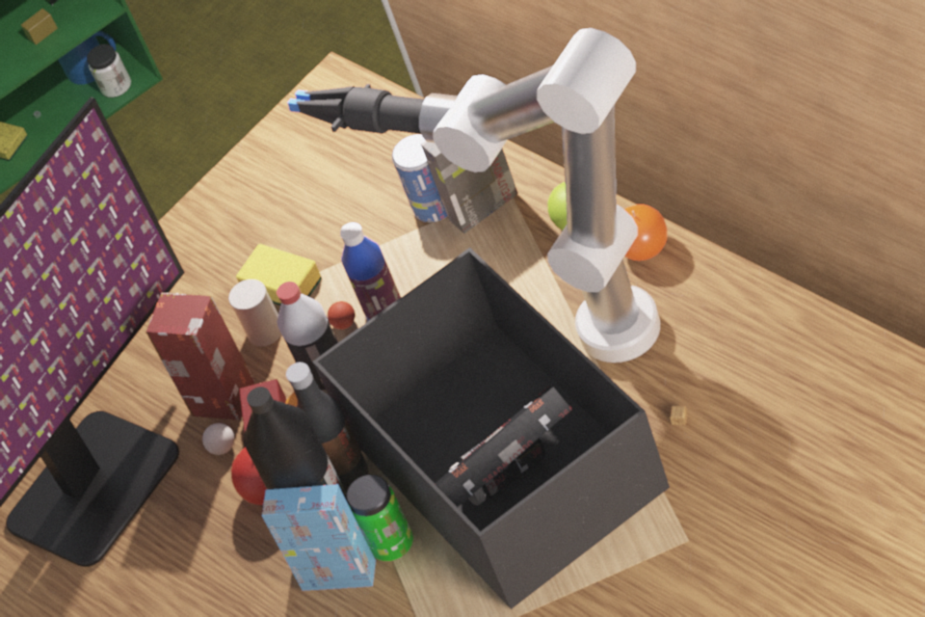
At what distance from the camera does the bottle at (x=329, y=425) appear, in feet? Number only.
10.9
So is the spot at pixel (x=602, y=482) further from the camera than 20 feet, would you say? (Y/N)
N.
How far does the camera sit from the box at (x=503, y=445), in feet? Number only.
10.8
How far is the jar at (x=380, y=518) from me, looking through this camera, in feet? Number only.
10.7
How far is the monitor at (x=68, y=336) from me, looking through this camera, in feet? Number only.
11.1
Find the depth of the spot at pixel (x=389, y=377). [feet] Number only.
11.4
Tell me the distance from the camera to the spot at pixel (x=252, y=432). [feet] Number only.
10.5
